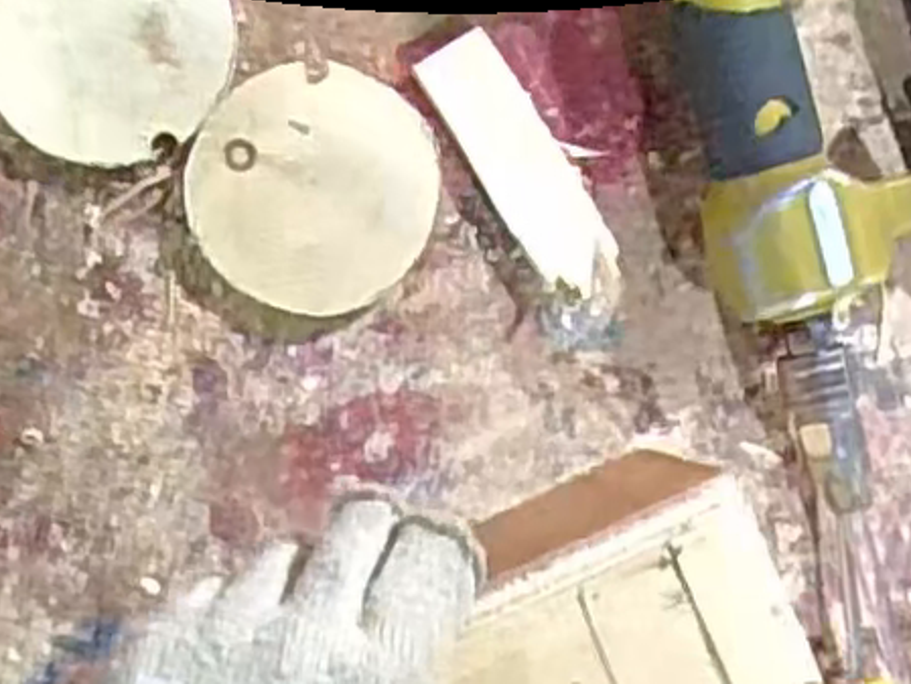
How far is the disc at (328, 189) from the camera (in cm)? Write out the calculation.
Opposite edges: (182, 184), (442, 184)
Real span: about 8.7 cm
Apparent span = 442 - 182 = 260 px
Focal length: about 1330 px
Distance from the camera = focal length * real span / apparent span = 1330 * 8.7 / 260 = 44.5 cm
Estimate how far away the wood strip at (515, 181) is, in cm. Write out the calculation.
Opposite edges: (446, 43), (601, 293)
Real span: about 9.9 cm
Apparent span = sqrt((601 - 446)^2 + (293 - 43)^2) = 294 px
Distance from the camera = focal length * real span / apparent span = 1330 * 9.9 / 294 = 44.8 cm
